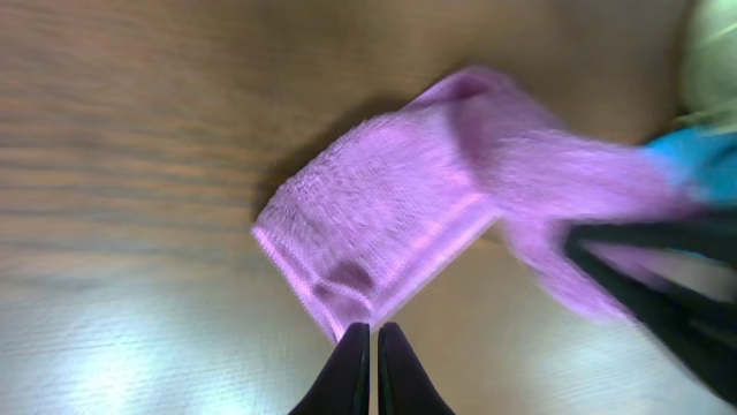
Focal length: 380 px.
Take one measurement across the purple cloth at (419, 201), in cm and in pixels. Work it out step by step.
Physical size ≈ 18.9 cm
Opposite edges: (259, 216), (665, 180)
Size in pixels = √((665 − 259)² + (216 − 180)²) = 408 px
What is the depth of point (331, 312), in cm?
22.0
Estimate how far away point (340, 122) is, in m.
0.225
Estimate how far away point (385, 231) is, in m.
0.234
